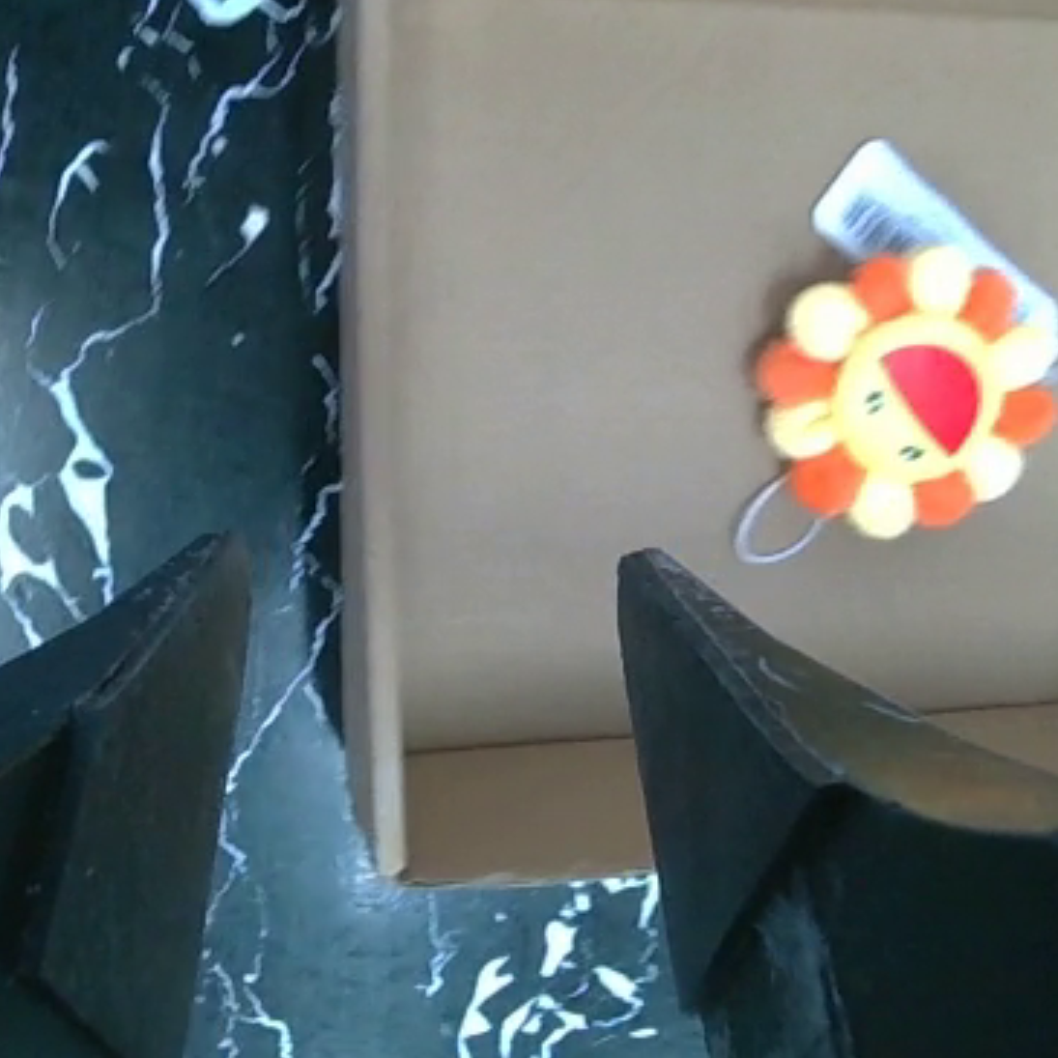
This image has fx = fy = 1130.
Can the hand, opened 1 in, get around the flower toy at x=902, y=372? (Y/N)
N
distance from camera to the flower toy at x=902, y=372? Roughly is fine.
around 26 cm
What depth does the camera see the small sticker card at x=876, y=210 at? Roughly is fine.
around 28 cm
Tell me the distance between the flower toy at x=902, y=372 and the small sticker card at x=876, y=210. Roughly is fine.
around 4 cm
